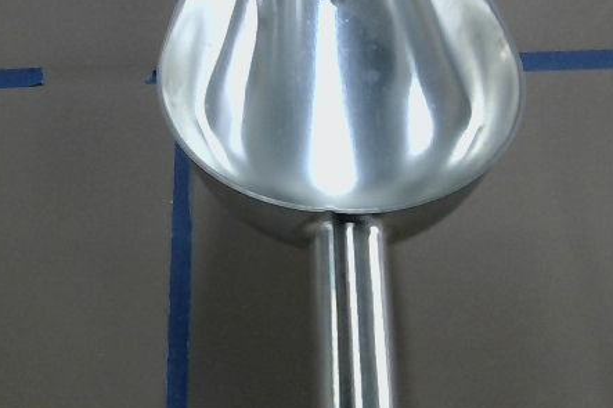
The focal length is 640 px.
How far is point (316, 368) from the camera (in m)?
0.129
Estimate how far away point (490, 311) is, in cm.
28.7
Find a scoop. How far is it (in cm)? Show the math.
Location: (342, 72)
Endpoints: (231, 207), (522, 79)
Apparent span = √((522 − 231)² + (207 − 79)²) = 318 px
Physical span ≈ 8.2 cm
Distance = focal length × physical span ÷ apparent span = 640 × 8.2 ÷ 318 = 16.5 cm
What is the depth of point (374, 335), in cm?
12.8
